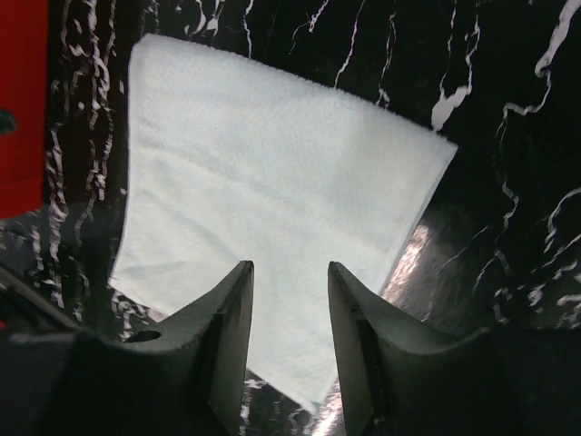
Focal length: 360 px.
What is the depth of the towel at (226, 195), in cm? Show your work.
Actual size ≈ 23.5 cm
Edges: (130, 144), (386, 280)
Apparent size = √((386 - 130)² + (280 - 144)²) = 290 px
Depth = focal length · actual size / apparent size = 360 · 23.5 / 290 = 29.2 cm
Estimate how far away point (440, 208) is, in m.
0.223
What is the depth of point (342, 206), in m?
0.248
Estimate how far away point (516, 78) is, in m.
0.190
